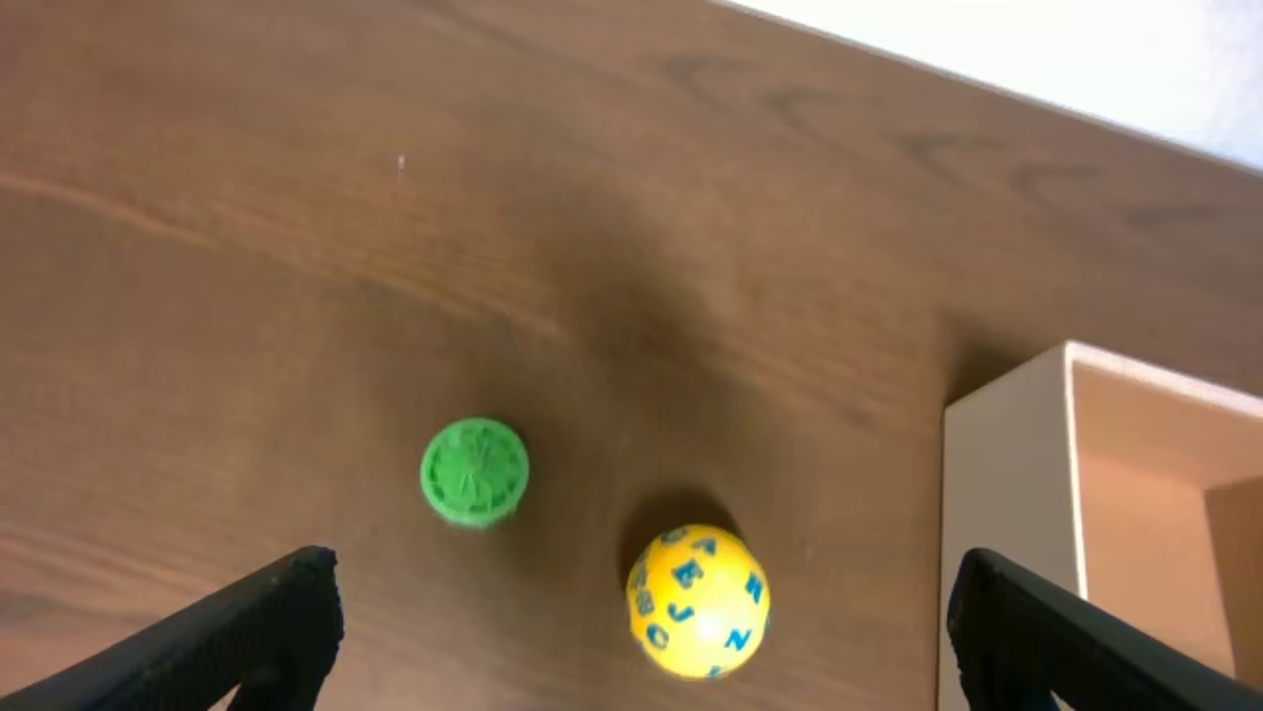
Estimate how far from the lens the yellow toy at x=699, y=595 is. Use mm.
269 millimeters.
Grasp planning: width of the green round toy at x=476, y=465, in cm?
5 centimeters.
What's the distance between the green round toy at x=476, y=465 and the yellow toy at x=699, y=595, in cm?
12 centimeters.
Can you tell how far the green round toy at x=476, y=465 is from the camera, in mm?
314 millimeters.
